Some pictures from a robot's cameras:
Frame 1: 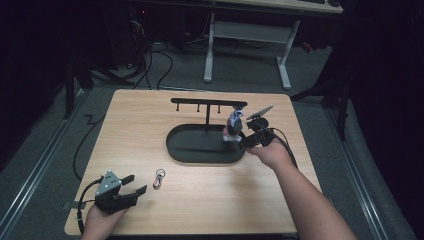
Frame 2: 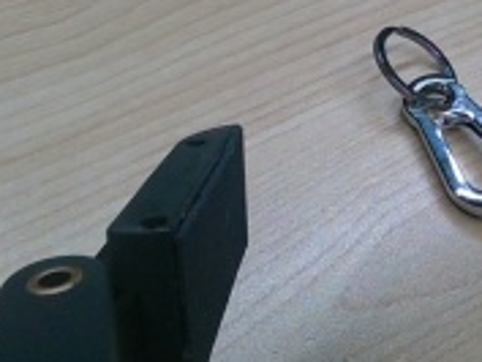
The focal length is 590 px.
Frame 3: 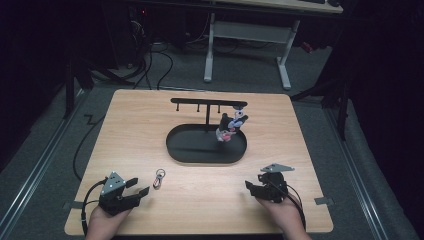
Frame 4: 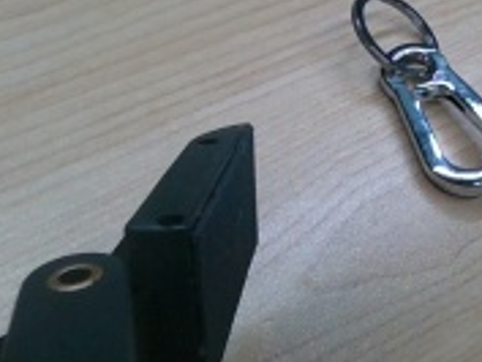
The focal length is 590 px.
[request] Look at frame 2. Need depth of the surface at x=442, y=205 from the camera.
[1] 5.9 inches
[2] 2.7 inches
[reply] [1]
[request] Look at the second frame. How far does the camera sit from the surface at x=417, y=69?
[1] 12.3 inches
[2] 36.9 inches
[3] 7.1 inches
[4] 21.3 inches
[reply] [3]
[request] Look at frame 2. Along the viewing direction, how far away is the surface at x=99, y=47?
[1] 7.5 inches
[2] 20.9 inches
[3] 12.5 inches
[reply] [1]
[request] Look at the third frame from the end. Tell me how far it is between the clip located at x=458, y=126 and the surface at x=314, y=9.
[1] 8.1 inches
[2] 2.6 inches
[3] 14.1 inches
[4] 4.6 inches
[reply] [2]
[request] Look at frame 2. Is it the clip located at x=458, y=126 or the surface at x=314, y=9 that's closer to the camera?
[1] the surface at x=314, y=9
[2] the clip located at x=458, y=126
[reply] [2]
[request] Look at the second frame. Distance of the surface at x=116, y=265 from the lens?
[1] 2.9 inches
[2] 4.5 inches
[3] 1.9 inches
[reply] [1]
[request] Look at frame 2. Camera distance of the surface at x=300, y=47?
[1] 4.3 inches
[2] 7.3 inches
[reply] [2]
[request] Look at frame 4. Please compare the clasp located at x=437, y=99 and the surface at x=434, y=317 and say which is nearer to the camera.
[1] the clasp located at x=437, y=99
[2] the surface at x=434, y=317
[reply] [2]
